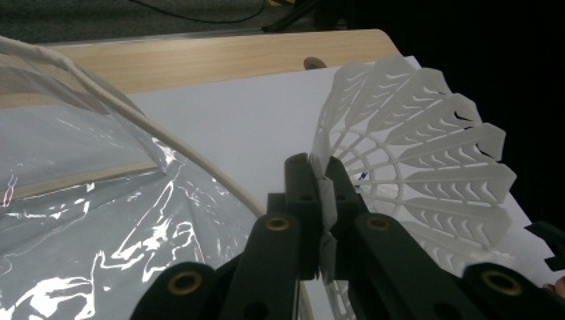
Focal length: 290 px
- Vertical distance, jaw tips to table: 24 centimetres.
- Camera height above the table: 33 centimetres.
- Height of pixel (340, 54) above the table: 0 centimetres.
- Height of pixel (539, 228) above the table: 10 centimetres.
